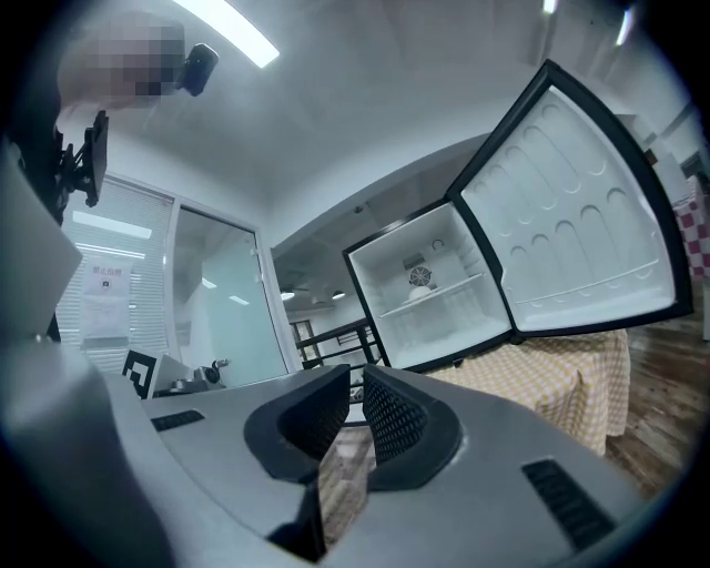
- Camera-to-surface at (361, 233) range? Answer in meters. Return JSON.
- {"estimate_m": 3.65}
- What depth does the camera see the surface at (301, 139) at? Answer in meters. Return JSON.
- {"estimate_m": 1.83}
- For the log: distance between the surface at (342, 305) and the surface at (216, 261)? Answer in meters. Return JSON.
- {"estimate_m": 2.97}
